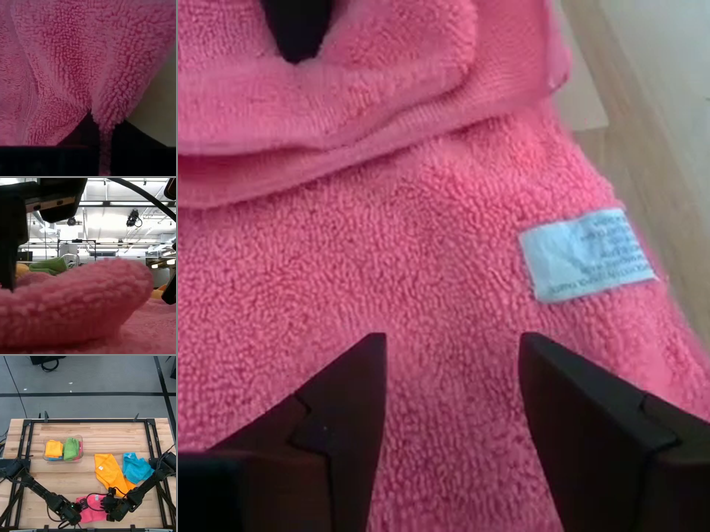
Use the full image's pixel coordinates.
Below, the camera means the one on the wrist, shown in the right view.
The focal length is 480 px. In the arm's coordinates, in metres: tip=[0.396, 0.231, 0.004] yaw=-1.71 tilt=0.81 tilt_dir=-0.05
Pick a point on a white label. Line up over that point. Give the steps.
White label: at (586, 252)
Spot straight below the gripper: (463, 355)
Gap right in the picture ≈ 0.031 m
Gap up in the picture ≈ 0.024 m
Picture right, in the arm's axes = (cos(yaw), sin(yaw)) = (cos(-1.71), sin(-1.71)) = (-0.139, -0.990)
Picture up, in the arm's axes = (-sin(yaw), cos(yaw)) = (0.990, -0.139)
Move = gap right × picture right + gap up × picture up = 0.031 × (-0.139, -0.990) + 0.024 × (0.990, -0.139) = (0.019, -0.034) m
New position = tip + move = (0.396, 0.231) + (0.019, -0.034) = (0.415, 0.197) m
Length of the move = √(0.019² + (-0.034)²) = 0.039 m
Already lined up (within 0.02 m)? 0.039 ≥ 0.02, so no
